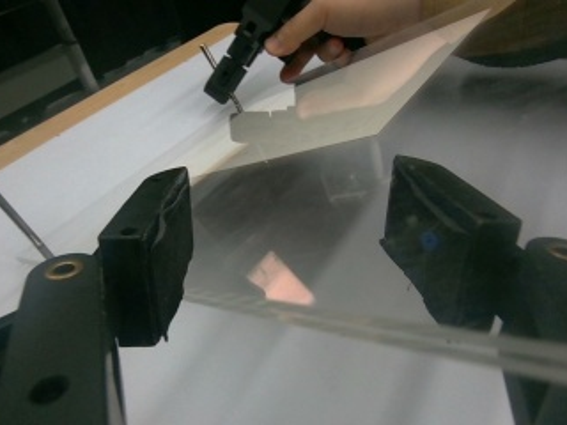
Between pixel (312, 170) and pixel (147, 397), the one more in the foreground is pixel (147, 397).
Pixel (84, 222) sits 286 millimeters from the camera.
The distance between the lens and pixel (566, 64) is 387 millimeters.
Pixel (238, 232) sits 259 millimeters from the camera.
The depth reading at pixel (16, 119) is 1873 millimeters.
